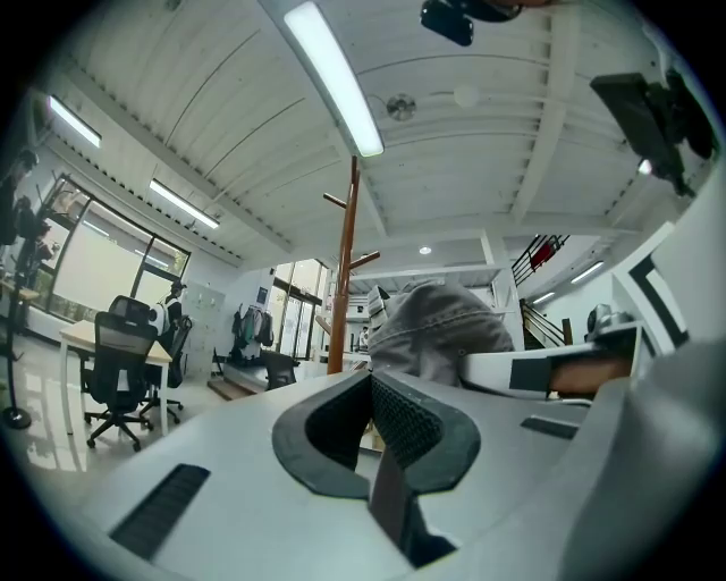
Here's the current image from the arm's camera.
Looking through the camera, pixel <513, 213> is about 1.78 metres away.
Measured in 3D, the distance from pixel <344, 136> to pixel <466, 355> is 1.70 metres.
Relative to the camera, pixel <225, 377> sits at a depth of 2.69 metres.
